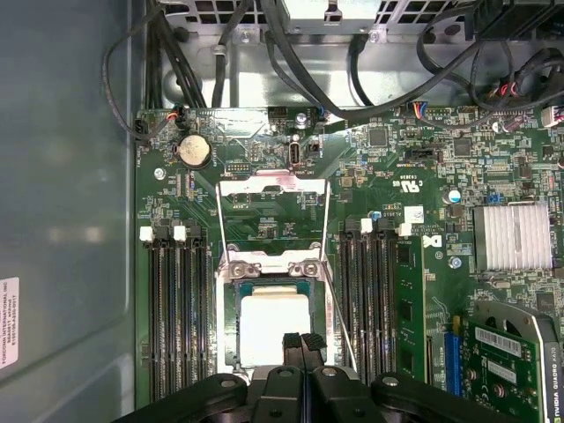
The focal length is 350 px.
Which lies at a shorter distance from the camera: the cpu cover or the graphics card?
the graphics card
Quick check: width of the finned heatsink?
approximately 4.4 cm
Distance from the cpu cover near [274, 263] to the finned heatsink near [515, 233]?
approximately 15.8 cm
